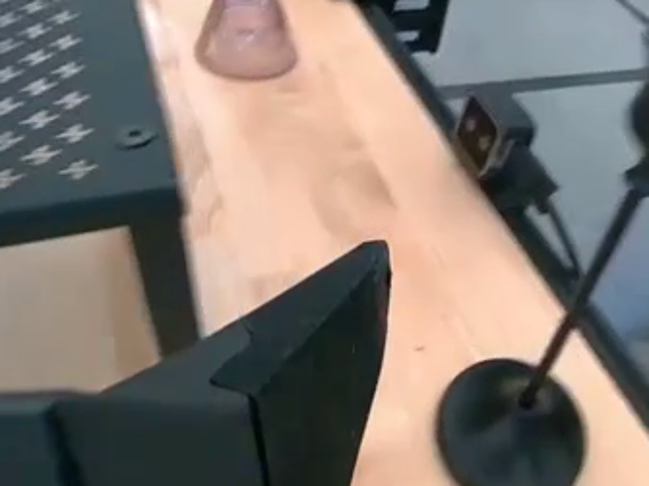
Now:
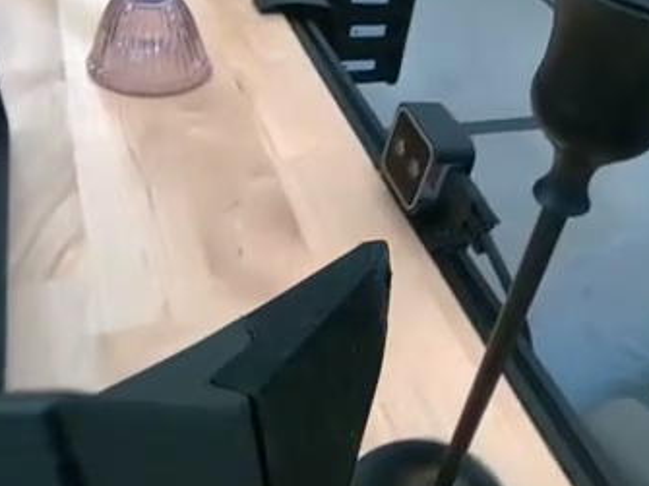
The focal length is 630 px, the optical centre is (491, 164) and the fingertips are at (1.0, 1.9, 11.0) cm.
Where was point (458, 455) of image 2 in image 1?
[544, 373]
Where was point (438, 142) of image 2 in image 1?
[504, 121]
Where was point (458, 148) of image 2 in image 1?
[520, 126]
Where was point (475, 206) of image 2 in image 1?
[537, 174]
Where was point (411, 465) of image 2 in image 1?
[504, 375]
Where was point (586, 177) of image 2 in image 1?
out of view
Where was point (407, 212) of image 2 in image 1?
[478, 178]
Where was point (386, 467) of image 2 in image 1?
[484, 378]
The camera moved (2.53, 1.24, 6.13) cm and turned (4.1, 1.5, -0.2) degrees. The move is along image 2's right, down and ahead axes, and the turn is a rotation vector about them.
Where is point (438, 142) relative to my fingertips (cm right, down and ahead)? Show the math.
In image 1: (504, 121)
Lens distortion: small
Corrected for the turn = (504, 121) rotated by (-4.1, -1.5, 0.2) degrees = (488, 166)
Shift in x = 488 - 438 = 50 px
Pixels from centre = 488 - 491 = -3 px
Depth = (focal length * move right - pixels from centre * move ahead) / shift = (630 * 2.53 - (-3) * 6.13) / 50 = (1593.9 - (-18.39)) / 50 = 1612.29 / 50 = 32.2 cm
Right of the camera = (x - centre x) * depth / focal length = (438 - 491) * 32.2 / 630 = -2.7 cm
Down from the camera = (y - centre y) * depth / focal length = (142 - 164) * 32.2 / 630 = -1.1 cm
Offset = (right, down, depth) - fingertips = (-2.7, -1.1, 32.2) - (1.0, 1.9, 11.0) = (-3.7, -3.0, 21.2) cm
If I closed now, would that point be between the fingertips? no
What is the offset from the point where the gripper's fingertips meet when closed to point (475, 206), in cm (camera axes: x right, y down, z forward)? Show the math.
In image 1: (537, 174)
Lens distortion: small
Corrected for the turn = (537, 174) rotated by (-4.1, -1.5, 0.2) degrees = (520, 219)
Shift in x = 520 - 475 = 45 px
Pixels from centre = 520 - 491 = 29 px
Depth = (focal length * move right - pixels from centre * move ahead) / shift = (630 * 2.53 - 29 * 6.13) / 45 = (1593.9 - 177.77) / 45 = 1416.13 / 45 = 31.5 cm
Right of the camera = (x - centre x) * depth / focal length = (475 - 491) * 31.5 / 630 = -0.8 cm
Down from the camera = (y - centre y) * depth / focal length = (206 - 164) * 31.5 / 630 = 2.1 cm
Offset = (right, down, depth) - fingertips = (-0.8, 2.1, 31.5) - (1.0, 1.9, 11.0) = (-1.8, 0.2, 20.5) cm
If I closed now, would that point be between the fingertips? no
